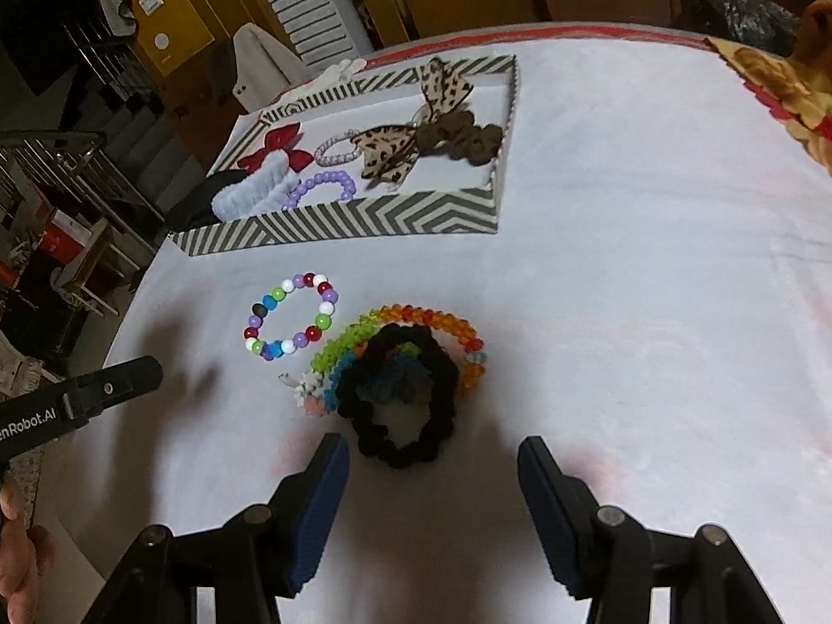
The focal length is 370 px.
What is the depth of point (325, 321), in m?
0.219
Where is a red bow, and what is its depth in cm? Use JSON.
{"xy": [282, 138], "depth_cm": 35.0}
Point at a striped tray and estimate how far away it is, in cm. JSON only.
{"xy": [470, 210], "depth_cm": 20.2}
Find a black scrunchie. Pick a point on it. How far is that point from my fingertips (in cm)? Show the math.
Where the fingertips would meet: at (432, 449), depth ~ 12.9 cm
Black scrunchie: at (373, 436), depth ~ 17.3 cm
Forward = object depth - fingertip depth = 17.3 - 12.9 = 4.4 cm
Right of the fingertips ~ -2.8 cm
Down from the fingertips ~ 0.6 cm
Distance = sqrt(forward**2 + right**2 + down**2) = sqrt(4.4**2 + (-2.8)**2 + 0.6**2) = 5.2 cm
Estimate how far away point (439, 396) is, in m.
0.163
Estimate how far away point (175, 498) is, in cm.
19.9
